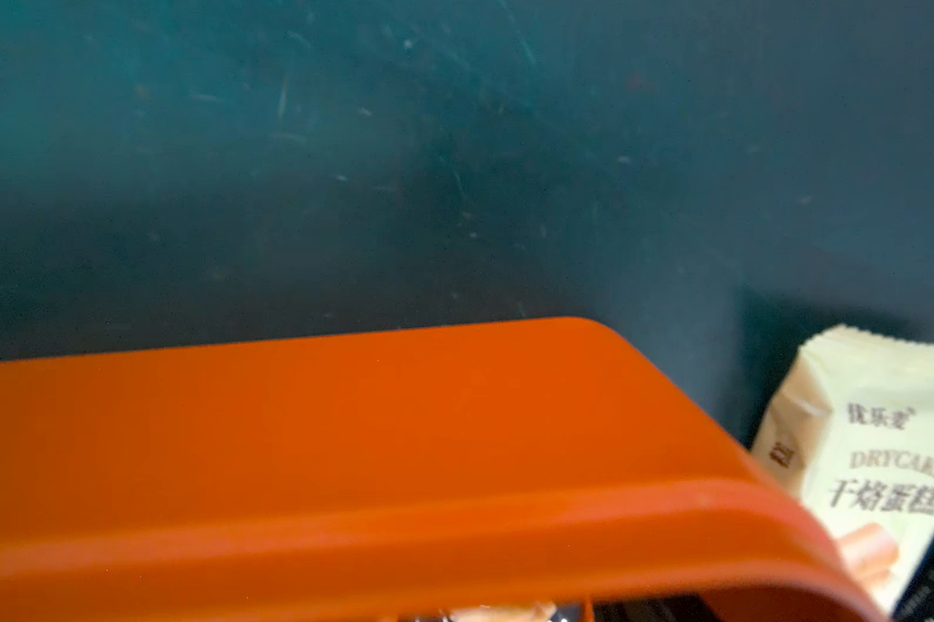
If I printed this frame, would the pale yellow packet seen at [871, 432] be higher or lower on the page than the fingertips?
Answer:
Higher
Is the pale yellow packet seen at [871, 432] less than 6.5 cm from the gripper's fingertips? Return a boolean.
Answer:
False
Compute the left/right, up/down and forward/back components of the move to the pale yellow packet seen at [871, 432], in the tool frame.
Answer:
Right by 8.9 cm, then up by 2.1 cm, then forward by 0.6 cm
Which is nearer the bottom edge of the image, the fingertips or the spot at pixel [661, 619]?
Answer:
The spot at pixel [661, 619]
